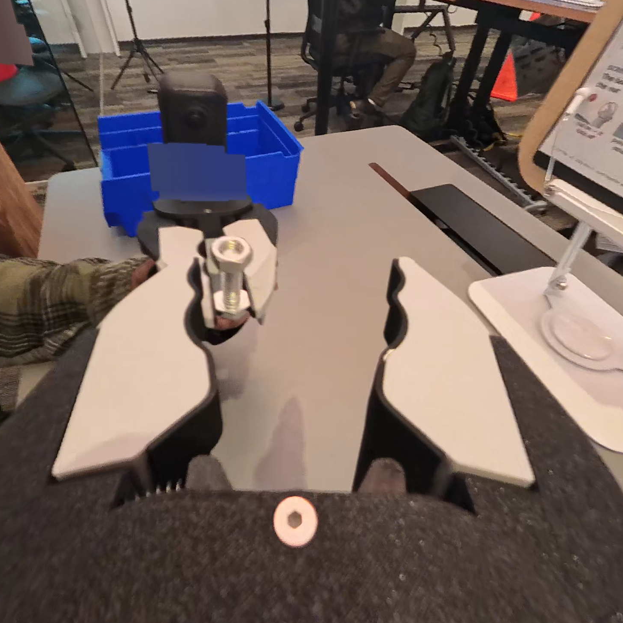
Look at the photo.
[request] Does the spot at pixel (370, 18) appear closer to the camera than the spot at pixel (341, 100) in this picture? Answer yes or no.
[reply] Yes.
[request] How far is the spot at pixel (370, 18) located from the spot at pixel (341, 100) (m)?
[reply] 0.581
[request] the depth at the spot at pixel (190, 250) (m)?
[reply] 0.203
